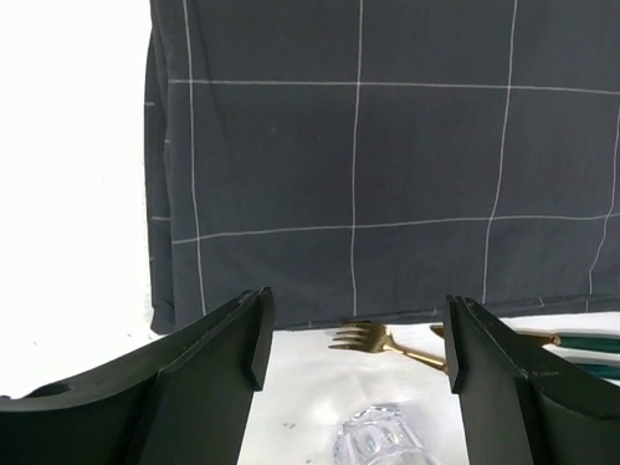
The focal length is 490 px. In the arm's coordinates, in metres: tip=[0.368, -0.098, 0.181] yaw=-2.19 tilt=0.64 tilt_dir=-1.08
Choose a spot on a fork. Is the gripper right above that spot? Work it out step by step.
Fork: at (370, 338)
Going straight down, the gripper lands at: (282, 198)
Gap right in the image ~ 0.059 m
Gap up in the image ~ -0.109 m
Image right, in the arm's axes = (cos(yaw), sin(yaw)) = (cos(-2.19), sin(-2.19)) = (-0.580, -0.814)
Image up, in the arm's axes = (-sin(yaw), cos(yaw)) = (0.814, -0.580)
Move = gap right * image right + gap up * image up = 0.059 * (-0.580, -0.814) + (-0.109) * (0.814, -0.580) = (-0.123, 0.015) m
Target = tip + move = (0.368, -0.098) + (-0.123, 0.015) = (0.245, -0.083) m
Length of the move = sqrt((-0.123)**2 + 0.015**2) = 0.124 m
Lined up (within 0.02 m)? 0.124 >= 0.02, so no
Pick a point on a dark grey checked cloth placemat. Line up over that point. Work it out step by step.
Dark grey checked cloth placemat: at (526, 131)
Going straight down, the gripper lands at: (282, 198)
Gap right in the image ~ 0.163 m
Gap up in the image ~ 0.037 m
Image right, in the arm's axes = (cos(yaw), sin(yaw)) = (cos(-2.19), sin(-2.19)) = (-0.580, -0.814)
Image up, in the arm's axes = (-sin(yaw), cos(yaw)) = (0.814, -0.580)
Move = gap right * image right + gap up * image up = 0.163 * (-0.580, -0.814) + 0.037 * (0.814, -0.580) = (-0.064, -0.154) m
Target = tip + move = (0.368, -0.098) + (-0.064, -0.154) = (0.304, -0.252) m
Length of the move = sqrt((-0.064)**2 + (-0.154)**2) = 0.167 m
Already lined up (within 0.02 m)? 0.167 >= 0.02, so no
